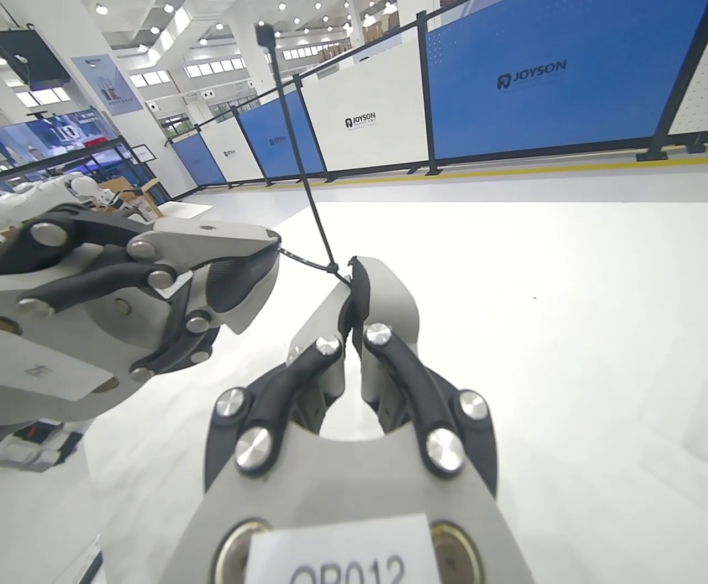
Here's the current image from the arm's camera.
How much further from the lens than point <258, 269> is point <99, 473> in meters?
0.110
Estimate the camera's range to point <387, 282>. I need it in meters.
0.108
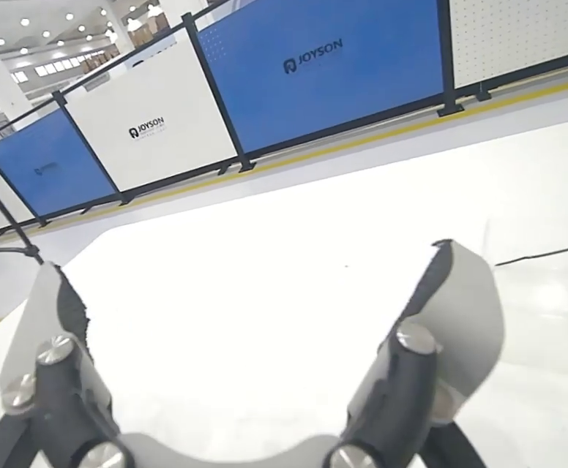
How much further from the lens than point <417, 210> is point <12, 43> in meters?
4.794
Estimate the camera's range to point <290, 114>. I need it in meters.
2.402
